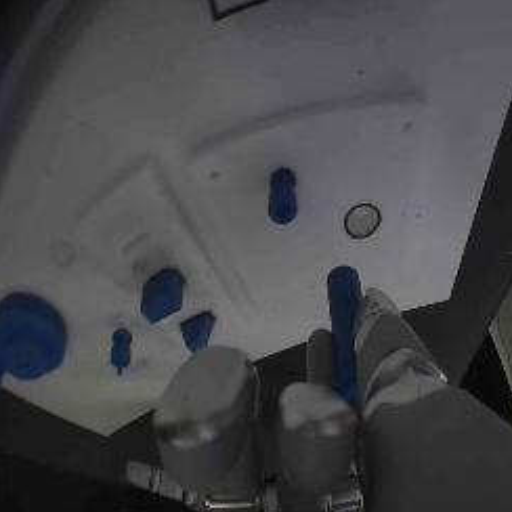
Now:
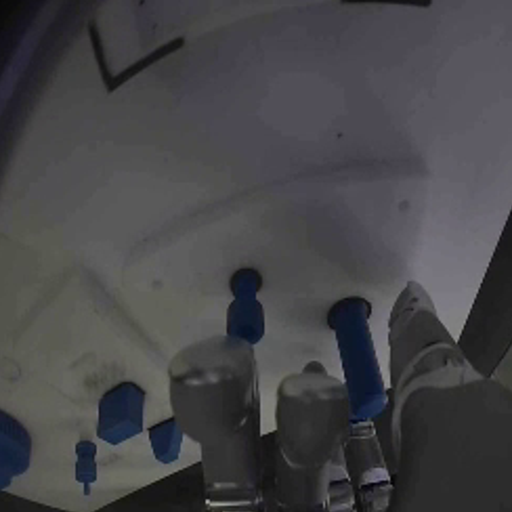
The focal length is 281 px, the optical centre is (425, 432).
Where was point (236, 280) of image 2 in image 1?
[275, 176]
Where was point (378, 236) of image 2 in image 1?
[388, 151]
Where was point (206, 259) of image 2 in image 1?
[254, 158]
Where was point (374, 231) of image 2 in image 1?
[384, 147]
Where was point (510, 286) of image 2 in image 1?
[505, 214]
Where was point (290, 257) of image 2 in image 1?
[319, 162]
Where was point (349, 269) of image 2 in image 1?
[364, 178]
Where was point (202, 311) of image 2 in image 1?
[244, 204]
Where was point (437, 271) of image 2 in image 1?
[437, 189]
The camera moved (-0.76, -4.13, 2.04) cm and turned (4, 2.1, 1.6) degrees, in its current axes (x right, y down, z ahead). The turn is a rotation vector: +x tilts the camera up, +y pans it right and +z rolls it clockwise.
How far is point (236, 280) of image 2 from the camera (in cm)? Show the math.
In image 1: (275, 176)
Lens distortion: too large to triangulate
Depth ~ 8.1 cm
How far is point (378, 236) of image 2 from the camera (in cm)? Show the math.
In image 1: (388, 151)
Lens distortion: too large to triangulate
Depth ~ 9.8 cm
